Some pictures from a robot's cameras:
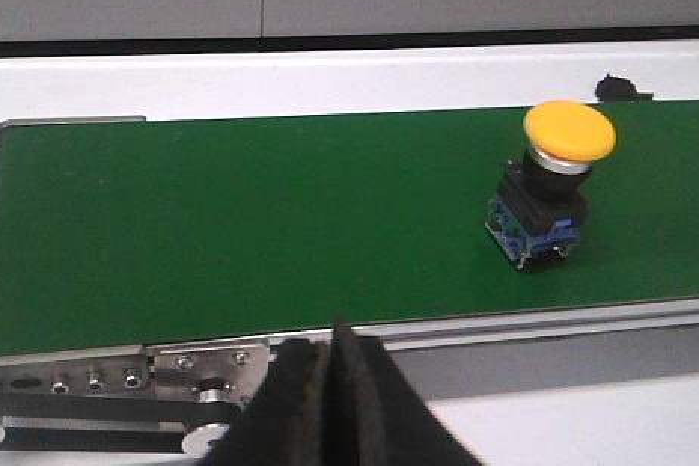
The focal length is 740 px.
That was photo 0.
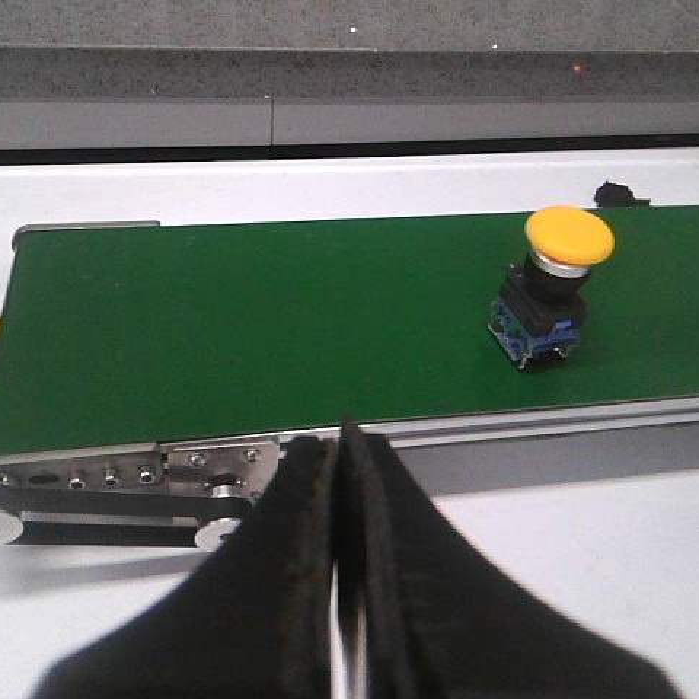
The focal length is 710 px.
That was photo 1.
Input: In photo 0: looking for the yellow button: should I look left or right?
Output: right
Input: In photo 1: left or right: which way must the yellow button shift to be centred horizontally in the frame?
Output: left
